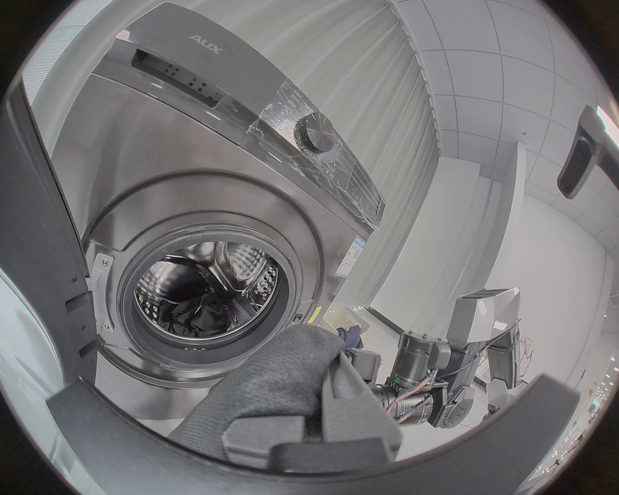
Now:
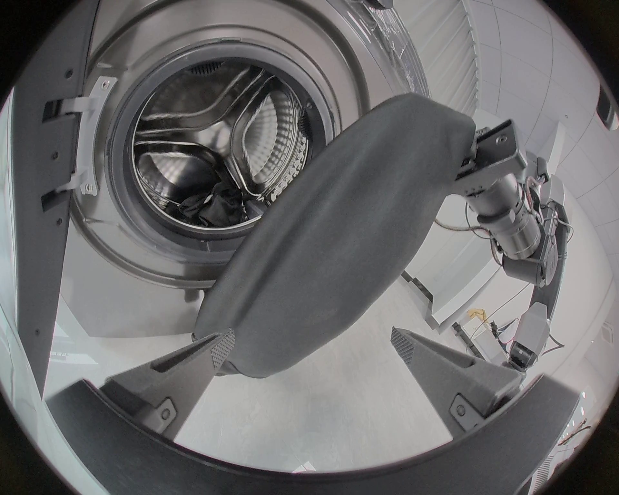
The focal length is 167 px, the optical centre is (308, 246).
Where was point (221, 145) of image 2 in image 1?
[206, 253]
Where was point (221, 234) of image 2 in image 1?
[211, 343]
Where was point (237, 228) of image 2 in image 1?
[224, 337]
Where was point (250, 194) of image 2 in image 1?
[235, 290]
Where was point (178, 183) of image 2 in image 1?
[170, 285]
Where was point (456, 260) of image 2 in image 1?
[446, 305]
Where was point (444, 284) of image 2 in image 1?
[440, 331]
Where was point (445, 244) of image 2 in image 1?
[433, 292]
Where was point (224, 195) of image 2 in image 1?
[211, 304]
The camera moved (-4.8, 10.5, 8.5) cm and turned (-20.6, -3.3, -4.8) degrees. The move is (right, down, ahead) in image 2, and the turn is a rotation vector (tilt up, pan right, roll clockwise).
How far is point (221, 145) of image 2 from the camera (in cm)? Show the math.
Same point in image 1: (206, 253)
Lens distortion: too large to triangulate
Depth by eye ~ 37.5 cm
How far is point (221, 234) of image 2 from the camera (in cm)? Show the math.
Same point in image 1: (211, 343)
Lens distortion: too large to triangulate
Depth by eye ~ 31.8 cm
